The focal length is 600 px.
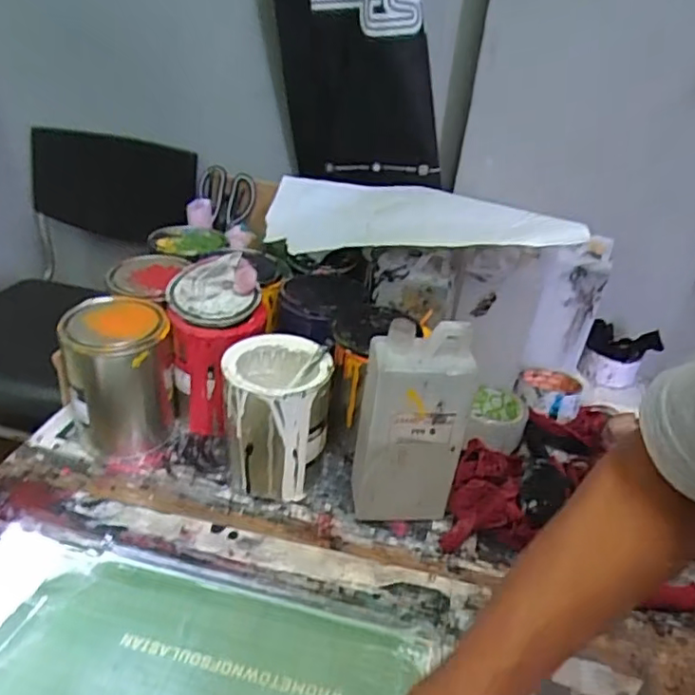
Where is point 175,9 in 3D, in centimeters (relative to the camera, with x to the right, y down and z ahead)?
(-29.9, -58.7, 104.8)

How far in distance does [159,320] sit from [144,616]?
0.958 feet

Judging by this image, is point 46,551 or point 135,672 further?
point 46,551

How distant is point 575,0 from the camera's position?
53.5 cm

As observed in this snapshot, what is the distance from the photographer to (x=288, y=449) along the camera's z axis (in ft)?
1.96

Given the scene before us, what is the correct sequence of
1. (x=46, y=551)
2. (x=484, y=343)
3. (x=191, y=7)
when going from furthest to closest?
(x=191, y=7)
(x=484, y=343)
(x=46, y=551)

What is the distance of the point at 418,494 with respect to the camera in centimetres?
60.7

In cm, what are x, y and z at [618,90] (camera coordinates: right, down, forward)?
(36.0, -34.1, 80.1)

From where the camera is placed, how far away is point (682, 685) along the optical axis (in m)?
0.46

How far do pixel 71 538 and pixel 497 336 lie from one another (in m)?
0.55

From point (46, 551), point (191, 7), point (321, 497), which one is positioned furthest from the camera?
point (191, 7)

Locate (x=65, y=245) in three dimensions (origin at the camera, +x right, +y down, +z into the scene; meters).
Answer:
(-0.520, -0.189, 1.116)

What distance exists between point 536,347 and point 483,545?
331 millimetres

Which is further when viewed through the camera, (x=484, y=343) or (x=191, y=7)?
(x=191, y=7)

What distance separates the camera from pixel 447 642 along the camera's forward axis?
450mm

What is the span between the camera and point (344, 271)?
0.78 metres

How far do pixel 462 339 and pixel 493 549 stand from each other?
0.716 feet

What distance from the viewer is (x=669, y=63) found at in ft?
2.73

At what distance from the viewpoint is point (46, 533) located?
0.55 m

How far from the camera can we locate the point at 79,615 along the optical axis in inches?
19.22

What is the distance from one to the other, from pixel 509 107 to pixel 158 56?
0.75 metres

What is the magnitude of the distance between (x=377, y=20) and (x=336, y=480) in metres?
0.59
